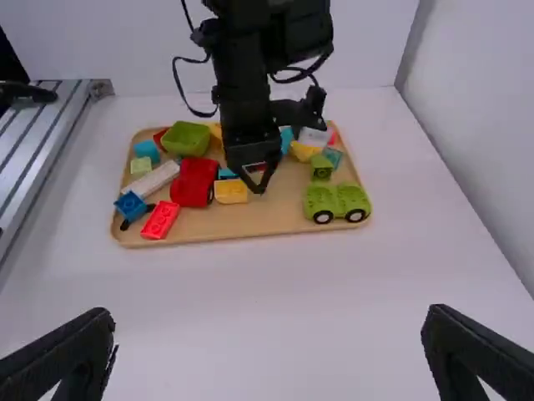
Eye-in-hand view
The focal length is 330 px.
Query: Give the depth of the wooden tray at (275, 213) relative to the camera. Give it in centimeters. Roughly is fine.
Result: 49
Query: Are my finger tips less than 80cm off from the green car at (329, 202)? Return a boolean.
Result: true
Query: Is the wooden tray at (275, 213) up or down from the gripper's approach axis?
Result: down
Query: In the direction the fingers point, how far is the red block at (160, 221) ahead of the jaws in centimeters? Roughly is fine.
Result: 34
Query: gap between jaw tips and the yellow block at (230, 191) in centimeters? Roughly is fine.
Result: 40
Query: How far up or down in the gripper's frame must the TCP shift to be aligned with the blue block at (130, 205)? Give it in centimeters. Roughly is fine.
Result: down by 13
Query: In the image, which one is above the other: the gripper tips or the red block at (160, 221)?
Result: the red block at (160, 221)
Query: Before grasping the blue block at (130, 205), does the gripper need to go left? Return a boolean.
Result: true
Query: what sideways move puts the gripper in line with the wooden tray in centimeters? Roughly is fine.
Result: right by 1
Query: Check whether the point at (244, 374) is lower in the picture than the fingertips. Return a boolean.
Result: true
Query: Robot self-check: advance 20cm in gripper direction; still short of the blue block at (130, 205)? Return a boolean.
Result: true
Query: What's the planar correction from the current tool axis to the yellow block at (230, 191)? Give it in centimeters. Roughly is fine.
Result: left by 6, down by 12
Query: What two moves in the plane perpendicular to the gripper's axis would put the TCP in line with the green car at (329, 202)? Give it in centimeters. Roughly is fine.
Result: right by 9, down by 13
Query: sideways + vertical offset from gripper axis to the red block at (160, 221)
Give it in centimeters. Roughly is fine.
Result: left by 15, down by 15
